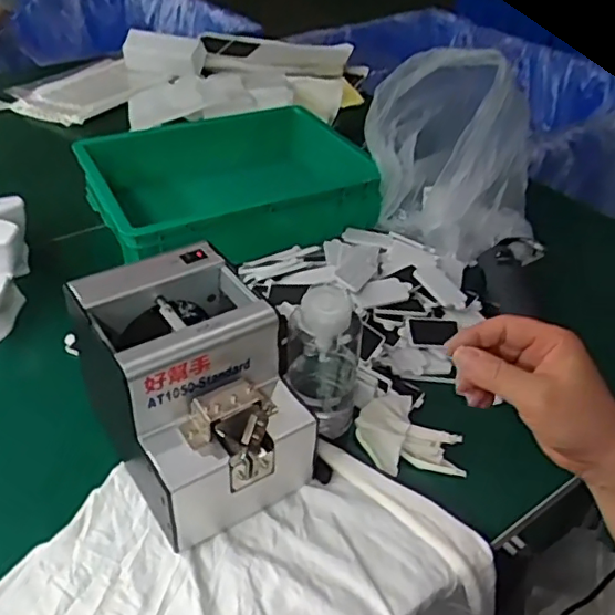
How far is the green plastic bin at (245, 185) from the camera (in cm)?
87.8
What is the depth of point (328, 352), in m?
0.543
